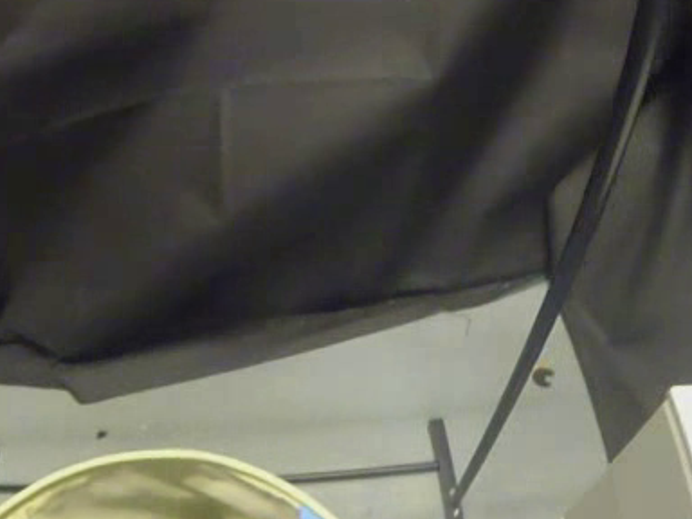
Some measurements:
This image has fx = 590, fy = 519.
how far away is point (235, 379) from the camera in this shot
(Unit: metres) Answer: Depth: 1.184 metres.
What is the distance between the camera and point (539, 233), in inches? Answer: Its depth is about 44.4 inches.
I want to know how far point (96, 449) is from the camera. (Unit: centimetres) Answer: The depth is 101.8 centimetres.
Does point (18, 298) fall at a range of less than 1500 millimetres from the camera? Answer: Yes.
